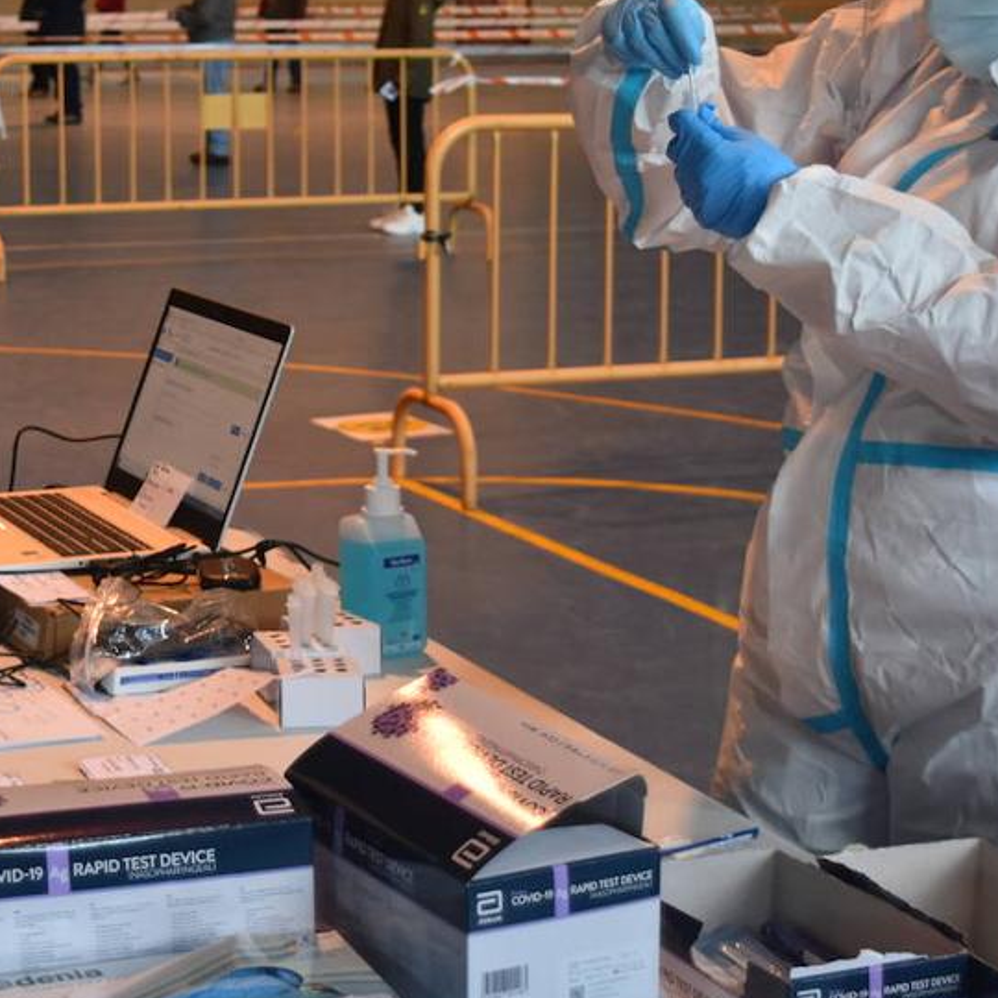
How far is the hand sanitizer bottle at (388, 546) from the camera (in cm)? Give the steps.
Edges: (388, 448), (388, 669)
Physical span: about 28.6 cm
Span in pixels = 669 - 448 = 221 px
Focal length: about 2310 px
Depth = focal length * physical span / span in pixels = 2310 * 28.6 / 221 = 298.9 cm
